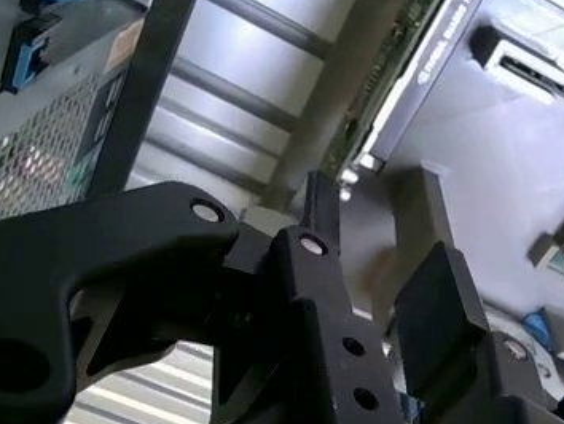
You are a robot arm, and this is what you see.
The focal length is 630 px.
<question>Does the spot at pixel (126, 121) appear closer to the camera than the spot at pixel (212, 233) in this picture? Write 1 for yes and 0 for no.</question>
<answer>0</answer>
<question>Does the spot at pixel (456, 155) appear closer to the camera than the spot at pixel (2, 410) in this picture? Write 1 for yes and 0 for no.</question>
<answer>0</answer>
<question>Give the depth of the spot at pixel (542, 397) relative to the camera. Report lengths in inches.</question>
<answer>4.0 inches</answer>
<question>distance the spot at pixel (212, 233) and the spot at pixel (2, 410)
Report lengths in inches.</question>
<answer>2.0 inches</answer>
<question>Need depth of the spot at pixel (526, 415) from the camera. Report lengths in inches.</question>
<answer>3.5 inches</answer>
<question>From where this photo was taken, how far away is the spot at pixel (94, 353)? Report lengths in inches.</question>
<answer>3.8 inches</answer>
